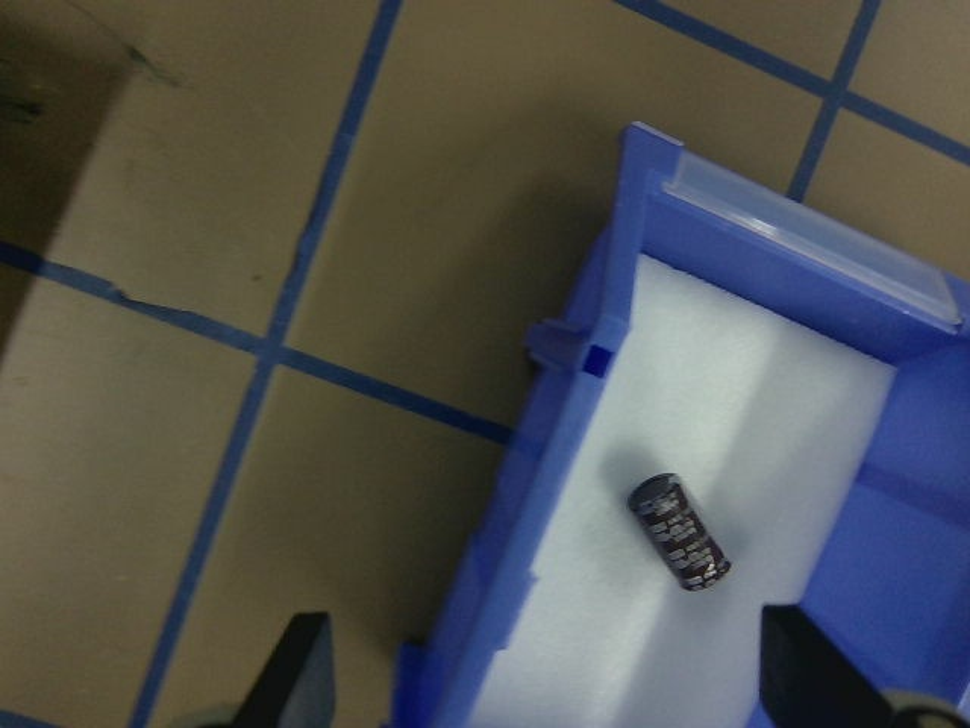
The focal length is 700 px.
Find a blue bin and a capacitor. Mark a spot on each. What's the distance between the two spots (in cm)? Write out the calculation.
Blue bin: pixel (582, 398), depth ≈ 25.7 cm
Capacitor: pixel (679, 531), depth ≈ 37.1 cm
Offset in the image plane ≈ 10.1 cm
Depth offset = 37.1 - 25.7 = 11.4 cm
Distance = sqrt(offset in the image plane^2 + depth offset^2) = sqrt(10.1^2 + 11.4^2) = 15.2 cm
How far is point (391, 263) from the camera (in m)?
0.371
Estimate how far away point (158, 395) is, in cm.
36.5
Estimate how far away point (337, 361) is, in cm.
37.3
